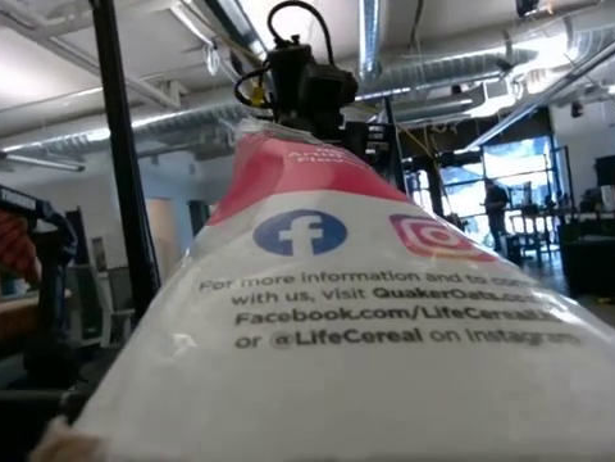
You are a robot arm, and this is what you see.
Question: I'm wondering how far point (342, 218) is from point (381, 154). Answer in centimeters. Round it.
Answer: 46 cm.

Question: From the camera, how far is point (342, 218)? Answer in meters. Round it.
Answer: 0.09 m.

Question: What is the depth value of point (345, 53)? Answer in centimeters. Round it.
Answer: 412 cm.

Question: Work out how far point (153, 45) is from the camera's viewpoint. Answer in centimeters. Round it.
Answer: 365 cm.

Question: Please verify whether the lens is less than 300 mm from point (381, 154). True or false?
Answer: False.

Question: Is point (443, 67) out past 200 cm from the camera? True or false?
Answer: True.

